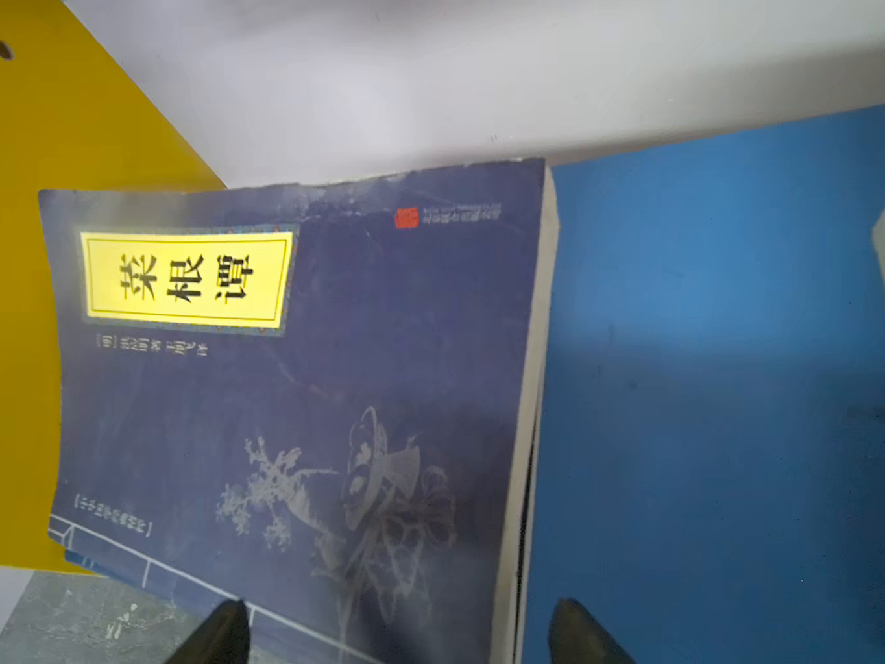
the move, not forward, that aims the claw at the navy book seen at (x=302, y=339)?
Left: 2.8 centimeters, up: 3.5 centimeters
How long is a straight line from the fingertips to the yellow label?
Around 13.3 centimeters
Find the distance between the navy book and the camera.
Around 13.8 centimeters
